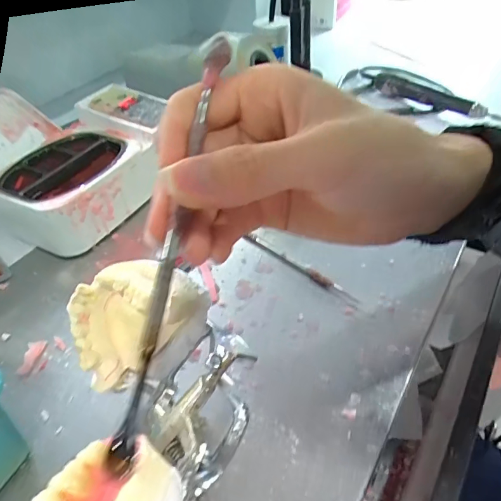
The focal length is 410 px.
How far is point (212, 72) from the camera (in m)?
0.15
